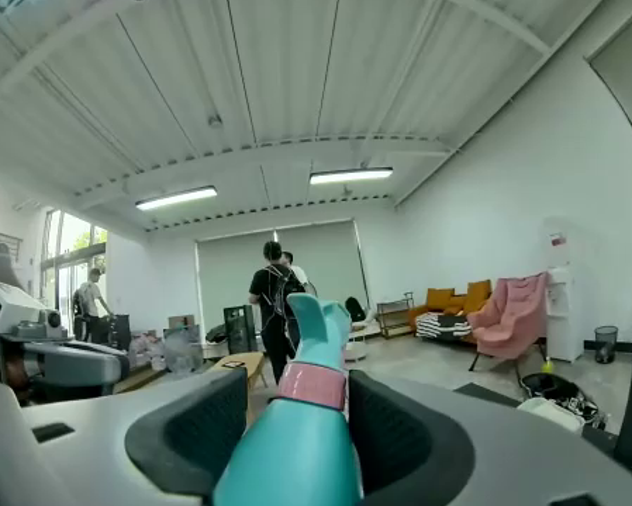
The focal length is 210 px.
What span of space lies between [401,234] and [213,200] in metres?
4.051

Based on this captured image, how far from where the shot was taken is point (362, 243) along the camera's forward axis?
4636 mm

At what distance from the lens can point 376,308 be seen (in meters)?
4.420

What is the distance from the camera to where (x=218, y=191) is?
10.831ft

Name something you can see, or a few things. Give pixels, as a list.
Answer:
- spray bottle (289,482)

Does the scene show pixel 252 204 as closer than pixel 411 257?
Yes

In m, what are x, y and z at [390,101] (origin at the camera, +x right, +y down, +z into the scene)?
(0.840, -1.661, 2.046)

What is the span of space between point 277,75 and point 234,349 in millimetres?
3622

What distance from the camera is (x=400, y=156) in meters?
3.259

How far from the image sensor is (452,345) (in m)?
2.764

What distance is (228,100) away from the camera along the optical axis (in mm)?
1720

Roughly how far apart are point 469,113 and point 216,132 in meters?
3.201

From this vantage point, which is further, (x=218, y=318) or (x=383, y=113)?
(x=218, y=318)

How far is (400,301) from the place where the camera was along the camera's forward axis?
425.1 centimetres

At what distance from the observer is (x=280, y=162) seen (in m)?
2.606

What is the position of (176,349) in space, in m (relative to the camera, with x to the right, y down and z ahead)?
(-2.473, 1.717, 3.109)

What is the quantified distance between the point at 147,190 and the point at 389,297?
4.826m

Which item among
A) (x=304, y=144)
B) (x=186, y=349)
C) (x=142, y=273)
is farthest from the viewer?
(x=142, y=273)
